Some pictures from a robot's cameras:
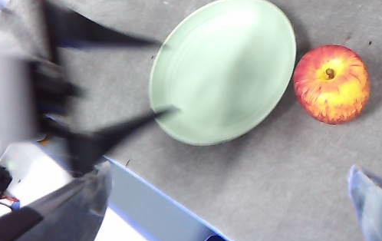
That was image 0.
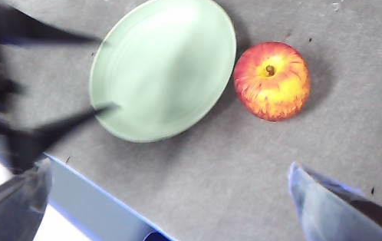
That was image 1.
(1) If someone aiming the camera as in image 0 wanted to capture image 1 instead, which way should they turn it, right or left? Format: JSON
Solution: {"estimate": "right"}
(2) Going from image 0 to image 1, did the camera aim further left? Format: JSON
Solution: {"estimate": "no"}
